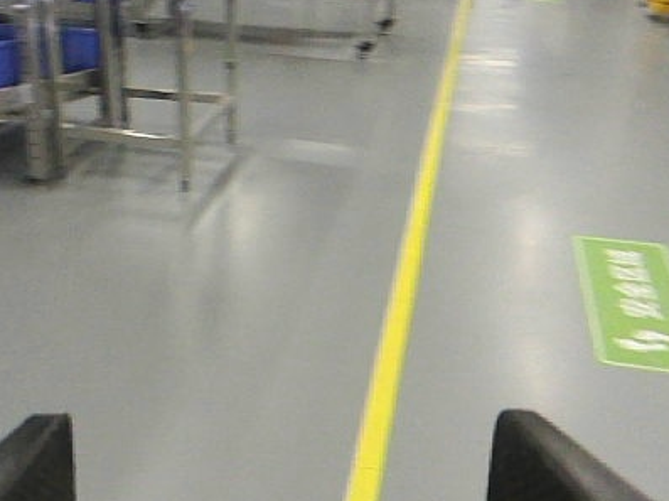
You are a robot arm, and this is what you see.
<question>Using depth, how far is pixel (x=5, y=334) from pixel (x=556, y=432)?
[a] 212 centimetres [b] 56 centimetres [c] 87 centimetres [d] 136 centimetres</question>
<answer>a</answer>
<question>Roughly how far is pixel (x=17, y=95) from pixel (x=523, y=233) in the actual scene?
[a] 176 centimetres [b] 89 centimetres [c] 125 centimetres</question>
<answer>a</answer>
<question>Need depth of pixel (x=17, y=95) from the camera.
[a] 1610 centimetres [b] 280 centimetres [c] 899 centimetres [d] 501 centimetres</question>
<answer>b</answer>
